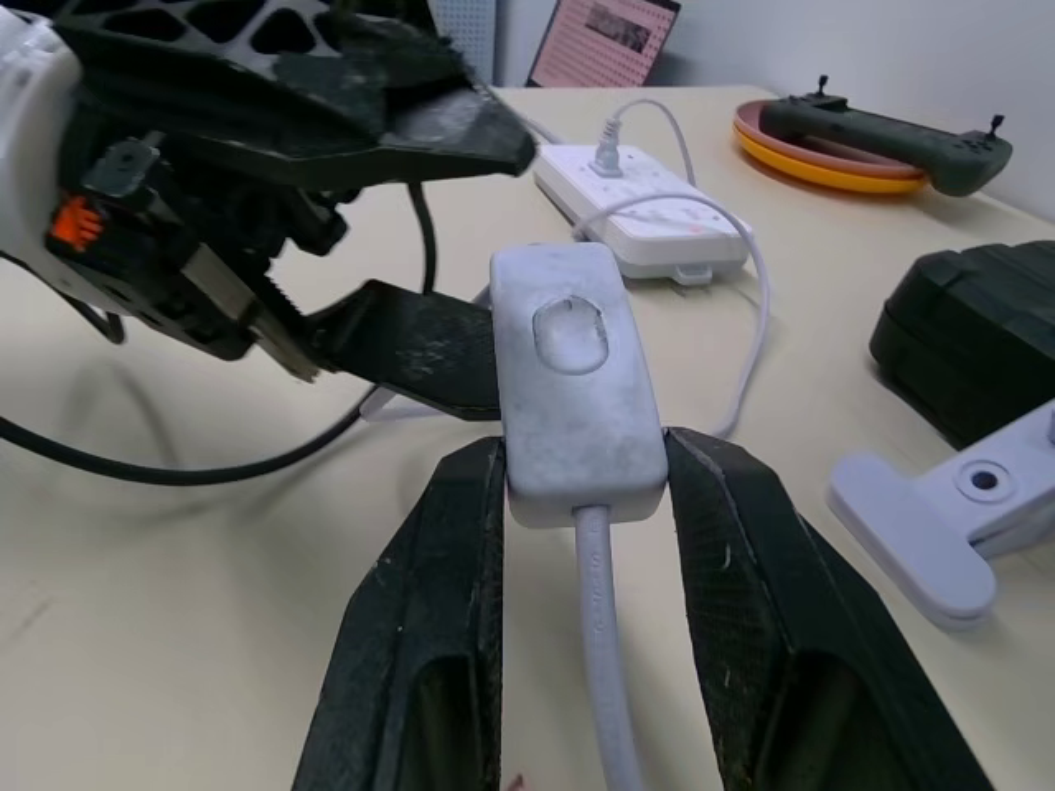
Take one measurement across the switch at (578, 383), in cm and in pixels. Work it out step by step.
Actual span ≈ 2.4 cm
Edges: (500, 392), (649, 376)
Span in the image = √((649 − 500)² + (392 − 376)²) = 150 px
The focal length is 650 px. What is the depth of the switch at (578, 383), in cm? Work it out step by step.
Distance = focal length × actual span ÷ span in the image = 650 × 2.4 ÷ 150 = 10.4 cm
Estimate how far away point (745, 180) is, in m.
0.56
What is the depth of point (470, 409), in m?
0.16
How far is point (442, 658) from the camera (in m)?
0.06
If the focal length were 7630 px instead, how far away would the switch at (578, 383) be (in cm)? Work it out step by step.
Distance = focal length × actual span ÷ span in the image = 7630 × 2.4 ÷ 150 = 122.1 cm
